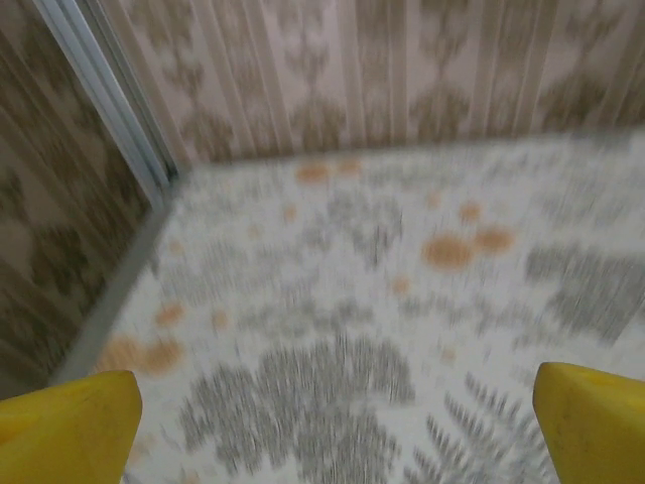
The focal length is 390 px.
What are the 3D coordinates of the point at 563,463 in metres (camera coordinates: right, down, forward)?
(0.051, 0.047, 0.083)

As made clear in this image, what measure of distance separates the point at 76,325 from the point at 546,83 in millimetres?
550

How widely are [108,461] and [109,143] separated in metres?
0.45

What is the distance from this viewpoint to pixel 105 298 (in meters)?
0.38

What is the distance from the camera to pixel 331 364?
273mm

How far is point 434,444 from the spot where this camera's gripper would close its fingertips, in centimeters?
17.0

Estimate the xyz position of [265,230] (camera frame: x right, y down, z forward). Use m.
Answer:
(-0.059, -0.012, 0.383)

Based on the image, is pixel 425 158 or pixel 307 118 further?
pixel 307 118

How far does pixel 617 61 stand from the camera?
0.40 m

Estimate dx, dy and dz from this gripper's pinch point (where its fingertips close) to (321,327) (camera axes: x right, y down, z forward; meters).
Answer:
(-0.005, 0.029, 0.202)

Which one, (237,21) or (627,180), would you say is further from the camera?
(237,21)

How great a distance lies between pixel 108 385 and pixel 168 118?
462 millimetres

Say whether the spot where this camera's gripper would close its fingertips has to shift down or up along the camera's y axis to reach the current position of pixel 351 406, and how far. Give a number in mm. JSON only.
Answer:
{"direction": "down", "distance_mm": 71}

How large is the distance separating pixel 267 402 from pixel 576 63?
44.2 cm

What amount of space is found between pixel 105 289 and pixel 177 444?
0.24 m

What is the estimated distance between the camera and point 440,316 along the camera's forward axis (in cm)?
28.8

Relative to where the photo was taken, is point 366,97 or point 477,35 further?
point 366,97

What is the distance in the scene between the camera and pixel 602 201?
345 mm

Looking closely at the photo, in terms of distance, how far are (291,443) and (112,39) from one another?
0.43 metres

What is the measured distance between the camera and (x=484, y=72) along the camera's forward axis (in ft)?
1.36

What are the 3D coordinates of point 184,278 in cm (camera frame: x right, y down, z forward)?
(-12.7, 3.3, 35.3)

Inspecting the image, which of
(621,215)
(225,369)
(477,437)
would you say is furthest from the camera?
(621,215)

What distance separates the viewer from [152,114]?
18.63 inches

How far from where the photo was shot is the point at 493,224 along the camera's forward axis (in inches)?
13.57

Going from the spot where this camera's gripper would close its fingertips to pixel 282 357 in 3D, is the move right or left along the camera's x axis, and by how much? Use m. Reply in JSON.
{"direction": "left", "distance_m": 0.033}

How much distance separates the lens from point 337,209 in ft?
1.28

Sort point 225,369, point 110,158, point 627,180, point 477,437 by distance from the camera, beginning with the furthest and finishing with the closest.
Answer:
1. point 110,158
2. point 627,180
3. point 225,369
4. point 477,437
